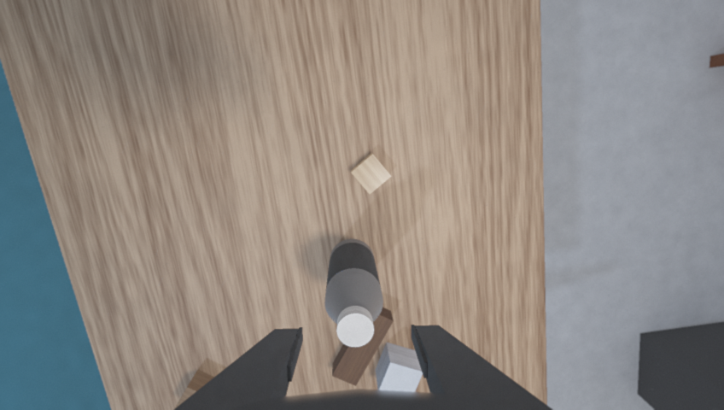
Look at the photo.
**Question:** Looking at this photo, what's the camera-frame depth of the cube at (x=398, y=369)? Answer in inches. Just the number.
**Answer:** 17.2

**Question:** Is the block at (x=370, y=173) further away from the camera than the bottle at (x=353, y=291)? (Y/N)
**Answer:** Y

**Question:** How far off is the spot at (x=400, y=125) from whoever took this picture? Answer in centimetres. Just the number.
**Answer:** 42.0

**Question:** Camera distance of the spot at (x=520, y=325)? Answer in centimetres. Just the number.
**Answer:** 48.1

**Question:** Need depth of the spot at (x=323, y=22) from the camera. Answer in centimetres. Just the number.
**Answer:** 39.4

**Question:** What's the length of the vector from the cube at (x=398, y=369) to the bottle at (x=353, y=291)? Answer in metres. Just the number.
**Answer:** 0.175

